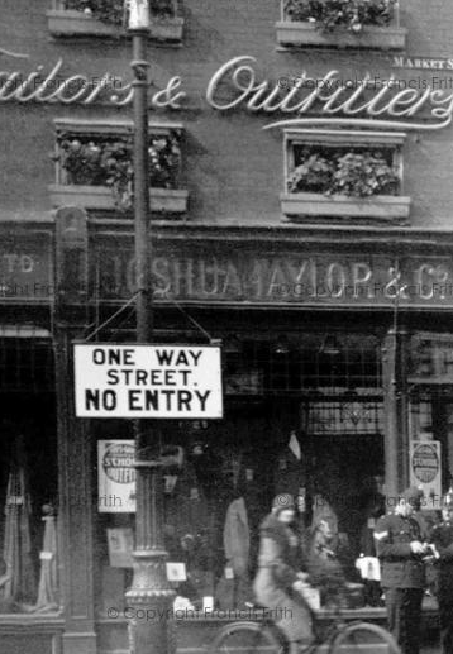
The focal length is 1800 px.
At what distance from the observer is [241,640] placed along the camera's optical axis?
15006 mm

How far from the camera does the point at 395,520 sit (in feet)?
58.4

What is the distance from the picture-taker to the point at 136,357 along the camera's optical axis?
13179 millimetres

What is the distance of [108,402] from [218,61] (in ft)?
24.0

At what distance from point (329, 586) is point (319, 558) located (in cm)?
82

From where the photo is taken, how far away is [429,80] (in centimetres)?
2003

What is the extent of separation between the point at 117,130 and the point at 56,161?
2.44ft

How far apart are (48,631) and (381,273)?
5.21m

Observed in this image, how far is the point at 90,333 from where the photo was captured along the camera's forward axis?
18784 mm

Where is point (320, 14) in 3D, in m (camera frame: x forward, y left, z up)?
(19.72, -1.04, 3.44)

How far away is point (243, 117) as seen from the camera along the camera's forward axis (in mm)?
19571

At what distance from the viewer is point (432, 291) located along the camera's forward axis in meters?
19.7

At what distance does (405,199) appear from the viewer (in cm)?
1974

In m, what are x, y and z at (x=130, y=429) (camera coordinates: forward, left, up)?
(19.20, 1.02, -1.09)

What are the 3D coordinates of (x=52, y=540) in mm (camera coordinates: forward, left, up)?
(18980, 1836, -2256)

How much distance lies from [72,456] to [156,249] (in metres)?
2.35

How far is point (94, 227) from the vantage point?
1890cm

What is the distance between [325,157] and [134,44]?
19.7 feet
